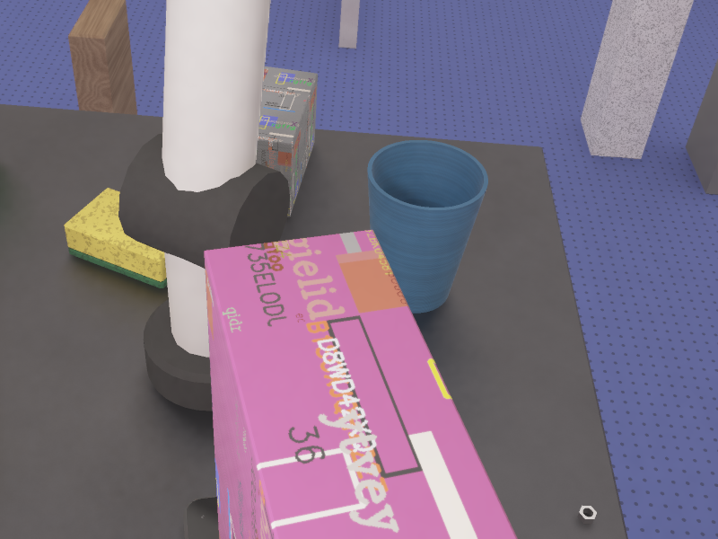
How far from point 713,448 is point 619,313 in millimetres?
337

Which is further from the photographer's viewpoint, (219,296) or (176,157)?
(176,157)

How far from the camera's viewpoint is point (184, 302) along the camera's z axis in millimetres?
553

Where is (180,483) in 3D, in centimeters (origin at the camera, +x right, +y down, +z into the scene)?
(-10.8, 13.0, 54.8)

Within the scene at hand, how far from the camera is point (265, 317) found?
0.28 metres

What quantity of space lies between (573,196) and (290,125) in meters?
1.44

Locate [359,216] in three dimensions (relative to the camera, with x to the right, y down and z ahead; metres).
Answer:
(0.000, -0.044, 0.760)

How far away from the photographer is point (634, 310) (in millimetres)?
1780

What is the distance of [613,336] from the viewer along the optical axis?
1.72m

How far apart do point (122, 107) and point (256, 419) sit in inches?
64.00

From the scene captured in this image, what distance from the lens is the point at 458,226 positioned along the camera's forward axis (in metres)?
0.62

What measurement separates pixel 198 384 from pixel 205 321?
0.04 m

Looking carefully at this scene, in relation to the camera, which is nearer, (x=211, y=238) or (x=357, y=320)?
(x=357, y=320)

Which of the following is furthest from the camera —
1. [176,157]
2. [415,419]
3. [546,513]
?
[546,513]

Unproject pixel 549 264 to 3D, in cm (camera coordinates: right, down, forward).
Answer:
(15.4, -0.4, 73.0)

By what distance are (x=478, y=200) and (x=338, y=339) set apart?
356 mm

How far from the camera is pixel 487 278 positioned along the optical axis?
2.334 ft

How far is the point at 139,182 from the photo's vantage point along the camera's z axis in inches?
20.07

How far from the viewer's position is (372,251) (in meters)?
0.31

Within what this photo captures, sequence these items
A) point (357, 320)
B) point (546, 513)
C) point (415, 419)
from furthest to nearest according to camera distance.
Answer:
1. point (546, 513)
2. point (357, 320)
3. point (415, 419)

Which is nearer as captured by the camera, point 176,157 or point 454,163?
point 176,157

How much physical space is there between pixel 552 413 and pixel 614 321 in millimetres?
1198

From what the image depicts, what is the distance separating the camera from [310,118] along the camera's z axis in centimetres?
78.4
